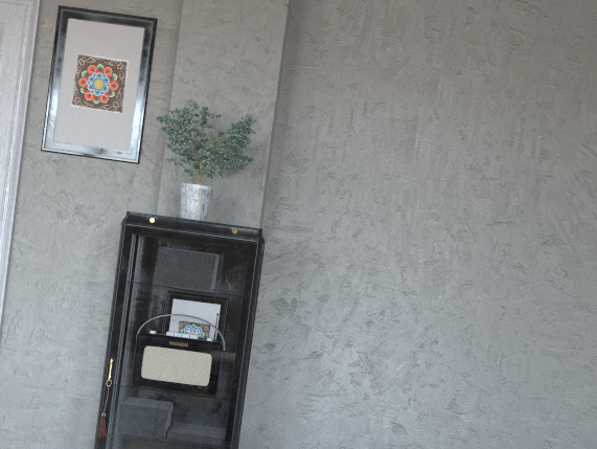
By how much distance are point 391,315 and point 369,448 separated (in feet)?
2.09

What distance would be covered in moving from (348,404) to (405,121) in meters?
1.35

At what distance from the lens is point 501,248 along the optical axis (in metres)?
4.35

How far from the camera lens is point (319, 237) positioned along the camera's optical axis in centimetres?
434

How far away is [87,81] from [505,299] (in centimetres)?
220

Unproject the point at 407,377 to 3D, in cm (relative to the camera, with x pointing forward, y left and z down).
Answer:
(433, -51, 72)

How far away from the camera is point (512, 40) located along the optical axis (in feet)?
14.3

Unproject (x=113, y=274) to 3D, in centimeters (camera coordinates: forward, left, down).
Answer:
(433, 87, 24)

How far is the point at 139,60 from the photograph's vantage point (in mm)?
4350

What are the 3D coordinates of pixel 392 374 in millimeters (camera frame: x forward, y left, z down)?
(4331, -443, 705)

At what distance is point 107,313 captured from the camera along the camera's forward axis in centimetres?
433

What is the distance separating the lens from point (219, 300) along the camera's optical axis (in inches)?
146

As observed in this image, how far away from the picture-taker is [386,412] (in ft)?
14.2

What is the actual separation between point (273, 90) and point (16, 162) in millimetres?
1246

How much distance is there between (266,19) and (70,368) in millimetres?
1842

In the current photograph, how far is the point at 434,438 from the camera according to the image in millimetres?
4326

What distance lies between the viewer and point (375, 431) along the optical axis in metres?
4.32

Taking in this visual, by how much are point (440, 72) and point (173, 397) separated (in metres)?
1.94
